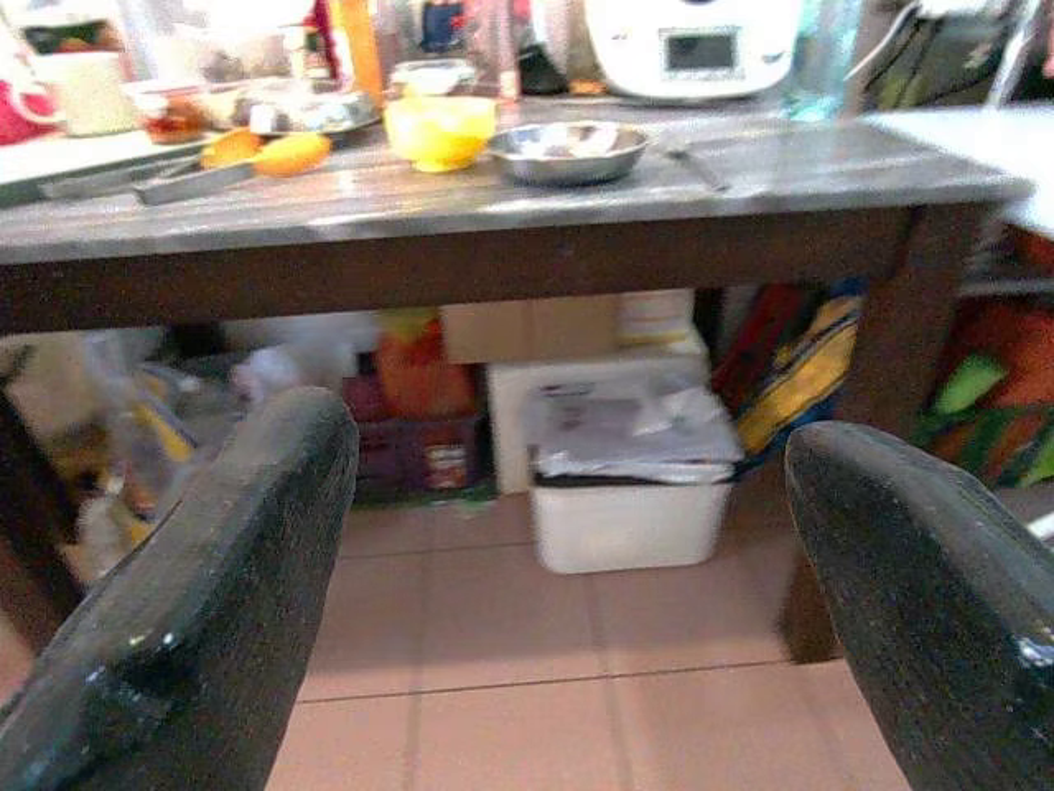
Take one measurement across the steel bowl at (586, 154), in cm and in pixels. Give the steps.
Actual span ~ 13.0 cm
Edge pixels: (491, 154), (641, 154)
Span in pixels = 641 - 491 = 150 px
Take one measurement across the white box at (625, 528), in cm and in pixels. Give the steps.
Actual span ~ 29.5 cm
Edge pixels: (536, 530), (719, 526)
Span in pixels = sqrt((719 - 536)**2 + (530 - 526)**2) = 183 px
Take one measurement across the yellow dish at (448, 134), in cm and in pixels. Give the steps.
Actual span ~ 10.2 cm
Edge pixels: (387, 134), (493, 134)
Span in pixels = 493 - 387 = 106 px
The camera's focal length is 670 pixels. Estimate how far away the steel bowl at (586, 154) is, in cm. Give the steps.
Depth = focal length * actual span / span in pixels = 670 * 13.0 / 150 = 58.1 cm
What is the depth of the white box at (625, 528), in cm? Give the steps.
Depth = focal length * actual span / span in pixels = 670 * 29.5 / 183 = 108.0 cm
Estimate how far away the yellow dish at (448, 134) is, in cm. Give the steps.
Depth = focal length * actual span / span in pixels = 670 * 10.2 / 106 = 64.5 cm
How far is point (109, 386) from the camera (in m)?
1.102
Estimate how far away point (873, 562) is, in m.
0.080
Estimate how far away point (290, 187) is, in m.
0.642
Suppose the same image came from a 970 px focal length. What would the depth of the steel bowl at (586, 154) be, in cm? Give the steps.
Depth = focal length * actual span / span in pixels = 970 * 13.0 / 150 = 84.1 cm
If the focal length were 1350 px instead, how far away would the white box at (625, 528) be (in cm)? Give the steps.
Depth = focal length * actual span / span in pixels = 1350 * 29.5 / 183 = 217.6 cm
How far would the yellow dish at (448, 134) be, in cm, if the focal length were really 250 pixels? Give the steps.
Depth = focal length * actual span / span in pixels = 250 * 10.2 / 106 = 24.1 cm
